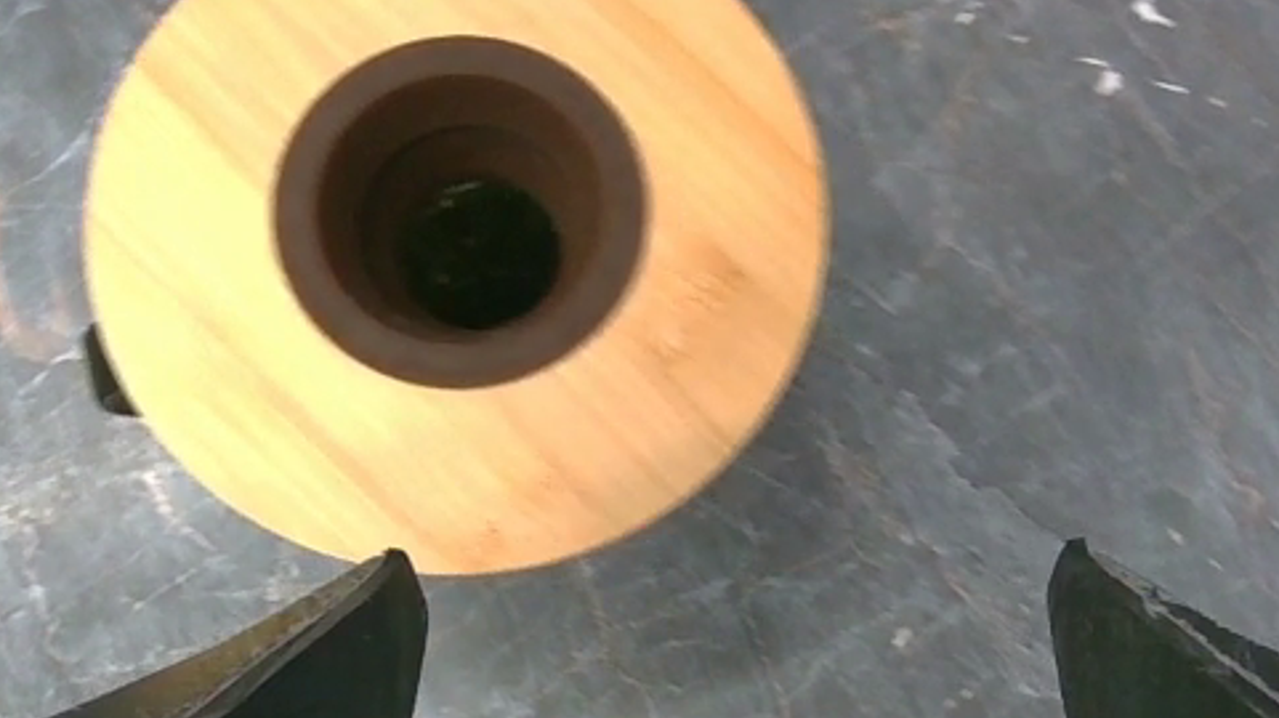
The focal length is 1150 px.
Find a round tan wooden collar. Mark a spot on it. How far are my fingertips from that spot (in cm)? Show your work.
Where the fingertips would meet: pixel (734, 577), depth ~ 15.0 cm
Round tan wooden collar: pixel (458, 219), depth ~ 21.1 cm
Ahead = object depth - fingertip depth = 21.1 - 15.0 = 6.1 cm
Right of the fingertips ~ -5.1 cm
Down from the fingertips ~ -5.9 cm
Total distance = sqrt(ahead**2 + right**2 + down**2) = sqrt(6.1**2 + (-5.1)**2 + (-5.9)**2) = 9.9 cm
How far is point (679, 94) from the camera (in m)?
0.195
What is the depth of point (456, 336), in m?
0.191
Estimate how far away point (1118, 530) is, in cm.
28.7
